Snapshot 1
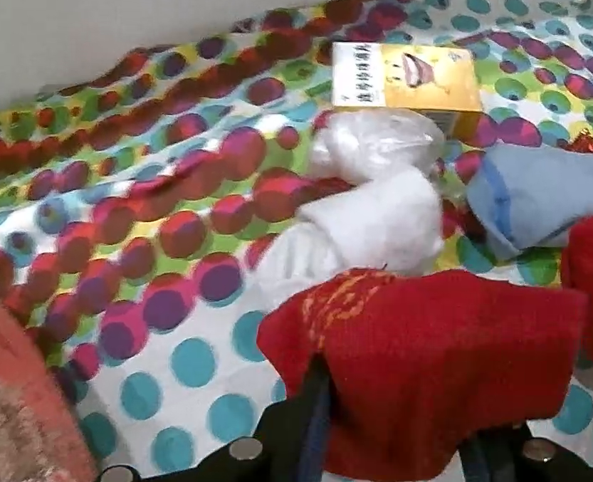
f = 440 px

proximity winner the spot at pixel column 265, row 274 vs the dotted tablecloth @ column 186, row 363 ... the spot at pixel column 265, row 274
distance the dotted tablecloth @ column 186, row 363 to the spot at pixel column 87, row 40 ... 25.5 centimeters
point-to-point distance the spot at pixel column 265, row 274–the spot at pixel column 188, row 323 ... 6.6 centimeters
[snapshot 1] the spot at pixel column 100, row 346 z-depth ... 21.9 centimeters
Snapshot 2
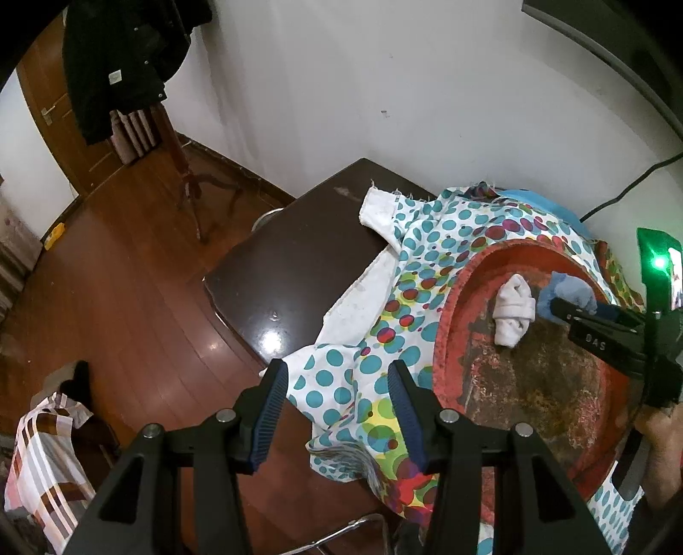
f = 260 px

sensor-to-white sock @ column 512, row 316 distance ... 21.1 centimeters
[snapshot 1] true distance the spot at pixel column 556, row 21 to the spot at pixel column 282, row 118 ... 26.6 centimeters
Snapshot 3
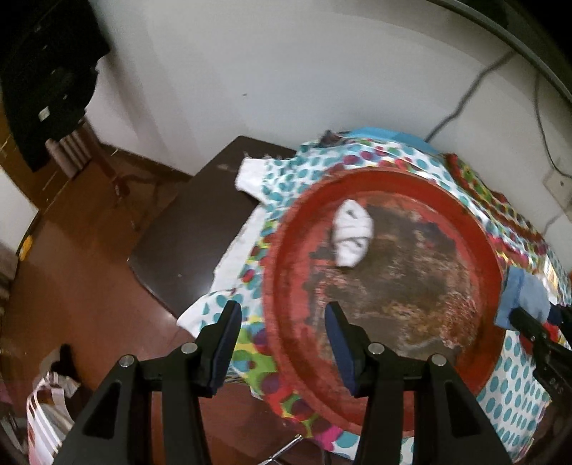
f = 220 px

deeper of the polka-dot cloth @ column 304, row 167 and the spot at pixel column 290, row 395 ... the polka-dot cloth @ column 304, row 167
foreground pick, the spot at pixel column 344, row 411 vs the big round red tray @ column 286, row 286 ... the spot at pixel column 344, row 411
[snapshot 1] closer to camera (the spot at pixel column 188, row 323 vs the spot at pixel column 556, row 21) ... the spot at pixel column 188, row 323
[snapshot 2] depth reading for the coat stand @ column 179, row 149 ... 79.6 centimeters
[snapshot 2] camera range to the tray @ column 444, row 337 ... 19.7 centimeters
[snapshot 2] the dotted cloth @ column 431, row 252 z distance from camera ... 37.5 centimeters
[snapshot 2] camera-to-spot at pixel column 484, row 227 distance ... 32.4 centimeters
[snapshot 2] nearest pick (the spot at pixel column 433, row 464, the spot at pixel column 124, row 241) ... the spot at pixel column 433, row 464
